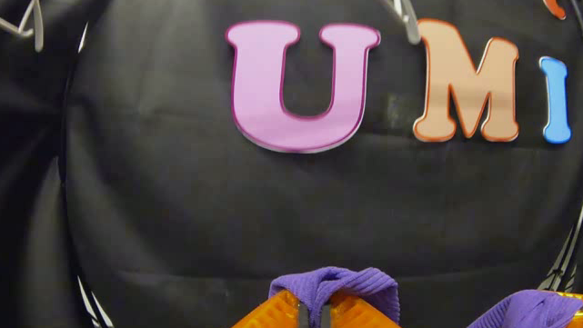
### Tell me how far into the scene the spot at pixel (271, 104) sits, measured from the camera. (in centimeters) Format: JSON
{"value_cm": 51.2}

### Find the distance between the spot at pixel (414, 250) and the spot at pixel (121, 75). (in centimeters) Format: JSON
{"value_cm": 71.9}

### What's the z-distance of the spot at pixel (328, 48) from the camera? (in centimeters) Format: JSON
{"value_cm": 51.9}

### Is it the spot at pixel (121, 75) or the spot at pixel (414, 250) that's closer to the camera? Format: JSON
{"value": "spot at pixel (121, 75)"}

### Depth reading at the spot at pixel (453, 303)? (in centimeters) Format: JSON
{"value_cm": 53.0}

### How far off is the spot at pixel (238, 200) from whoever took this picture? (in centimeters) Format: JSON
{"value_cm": 52.1}

